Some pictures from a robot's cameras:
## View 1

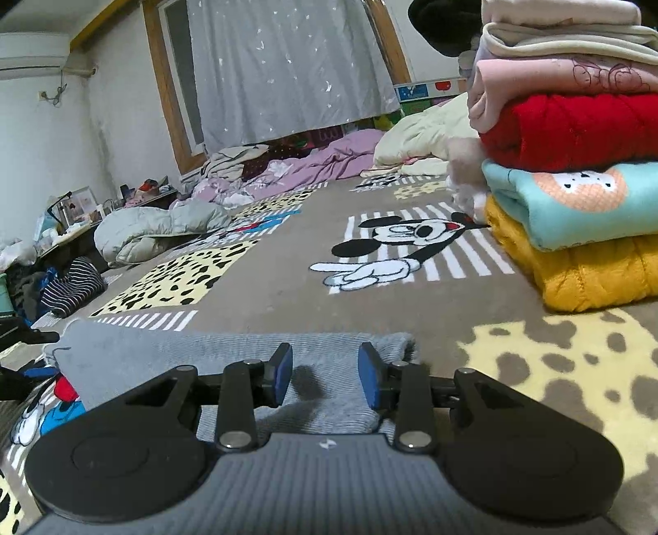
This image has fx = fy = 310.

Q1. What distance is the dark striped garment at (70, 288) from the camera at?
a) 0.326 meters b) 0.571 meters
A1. b

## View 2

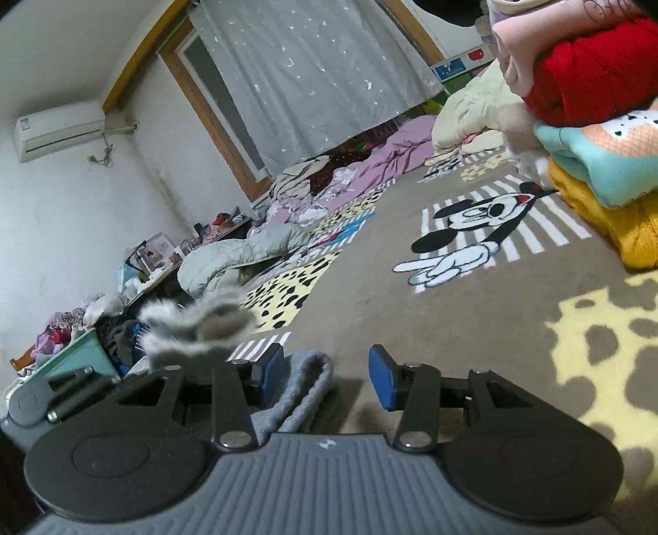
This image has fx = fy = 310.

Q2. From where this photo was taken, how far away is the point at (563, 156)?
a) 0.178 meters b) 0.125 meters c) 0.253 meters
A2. a

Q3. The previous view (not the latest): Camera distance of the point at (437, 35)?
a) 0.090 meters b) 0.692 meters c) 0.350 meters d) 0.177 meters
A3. d

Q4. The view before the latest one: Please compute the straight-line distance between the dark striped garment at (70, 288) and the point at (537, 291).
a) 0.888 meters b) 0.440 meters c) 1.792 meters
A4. a

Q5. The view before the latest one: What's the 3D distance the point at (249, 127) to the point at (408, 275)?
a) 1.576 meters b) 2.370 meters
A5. a

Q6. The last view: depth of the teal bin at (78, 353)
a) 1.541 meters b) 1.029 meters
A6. b

